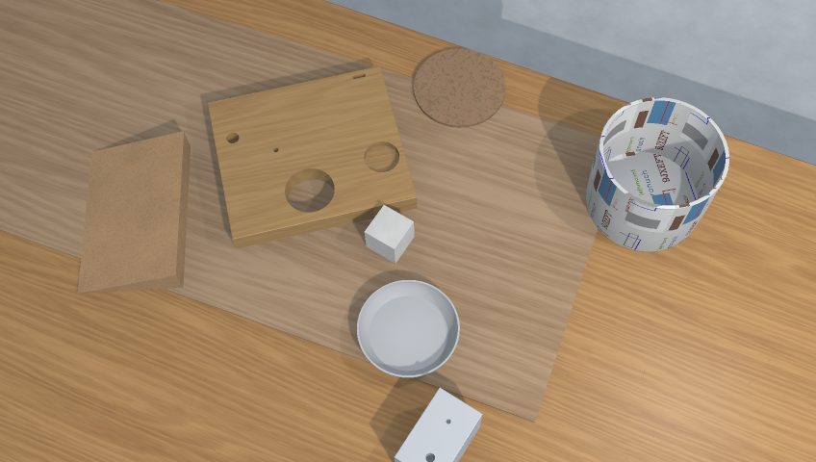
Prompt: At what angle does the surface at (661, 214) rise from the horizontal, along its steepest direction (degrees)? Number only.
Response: 90

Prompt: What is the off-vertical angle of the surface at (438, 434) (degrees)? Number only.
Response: 90

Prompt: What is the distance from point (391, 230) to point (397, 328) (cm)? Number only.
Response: 8.8

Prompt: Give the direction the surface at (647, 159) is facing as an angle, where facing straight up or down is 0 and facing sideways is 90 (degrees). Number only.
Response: 0

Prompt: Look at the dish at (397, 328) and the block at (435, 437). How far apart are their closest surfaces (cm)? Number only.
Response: 2.1

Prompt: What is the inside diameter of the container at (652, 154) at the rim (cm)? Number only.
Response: 10.4

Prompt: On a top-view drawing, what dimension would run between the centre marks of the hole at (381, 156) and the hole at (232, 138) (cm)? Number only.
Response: 14.5

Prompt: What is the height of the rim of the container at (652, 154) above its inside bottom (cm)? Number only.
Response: 8.7

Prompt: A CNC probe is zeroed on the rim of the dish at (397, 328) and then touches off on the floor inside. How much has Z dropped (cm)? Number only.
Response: 1.4

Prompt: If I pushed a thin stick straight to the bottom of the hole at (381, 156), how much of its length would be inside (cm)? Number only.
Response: 0.8

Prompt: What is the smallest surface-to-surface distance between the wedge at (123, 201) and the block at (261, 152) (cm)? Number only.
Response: 2.6

